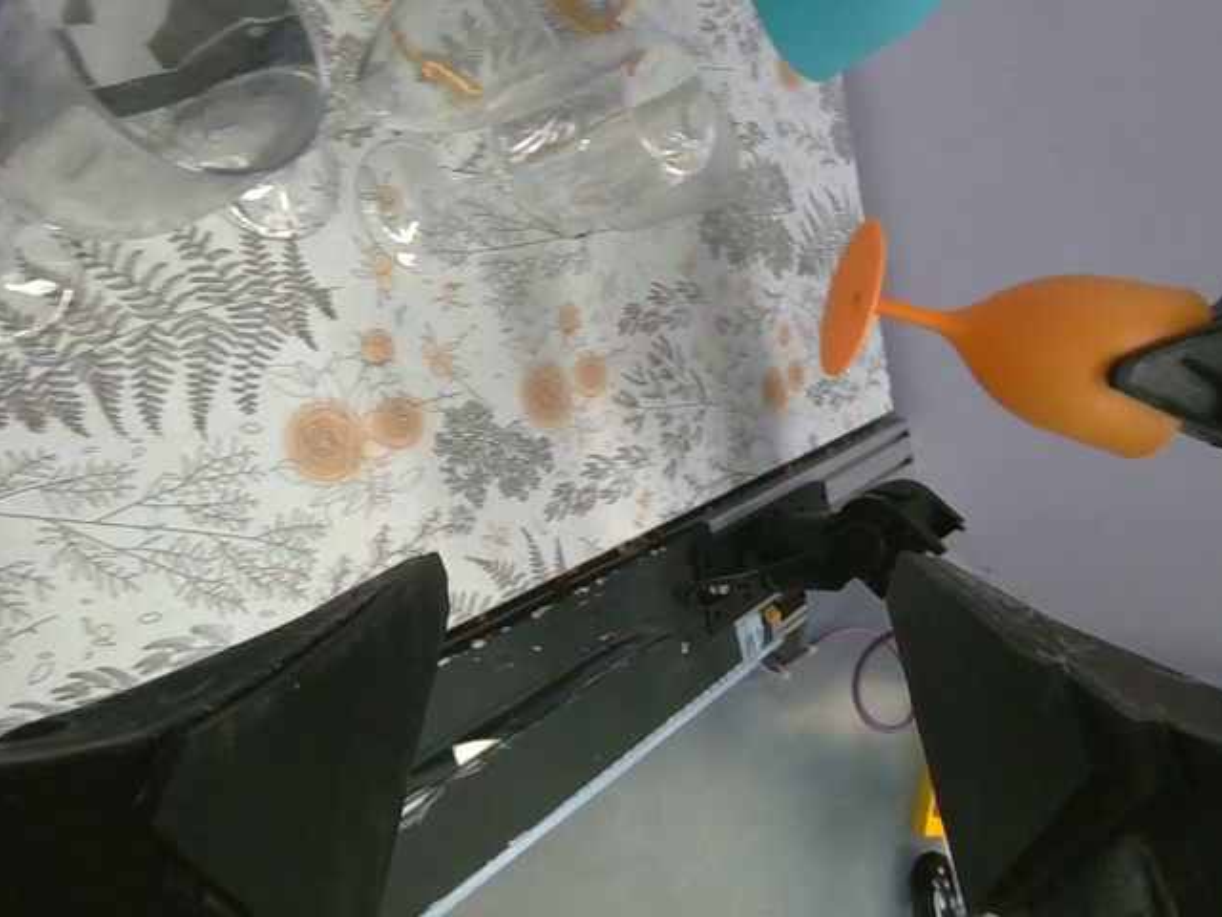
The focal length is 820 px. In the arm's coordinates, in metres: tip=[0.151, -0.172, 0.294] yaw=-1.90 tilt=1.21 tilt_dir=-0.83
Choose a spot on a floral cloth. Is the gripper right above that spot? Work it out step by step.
Floral cloth: pixel (296, 411)
Going straight down, the gripper lands at: (115, 549)
Error right in the image ~ 0.071 m
Error up in the image ~ 0.064 m
Image right, in the arm's axes = (cos(yaw), sin(yaw)) = (cos(-1.90), sin(-1.90)) = (-0.323, -0.946)
Image up, in the arm's axes = (-sin(yaw), cos(yaw)) = (0.946, -0.323)
Move = error right * image right + error up * image up = 0.071 * (-0.323, -0.946) + 0.064 * (0.946, -0.323) = (0.038, -0.088) m
Goal = tip + move = (0.151, -0.172) + (0.038, -0.088) = (0.189, -0.260) m
Length of the move = sqrt(0.038**2 + (-0.088)**2) = 0.096 m
Lined up (within 0.02 m)? 0.096 >= 0.02, so no
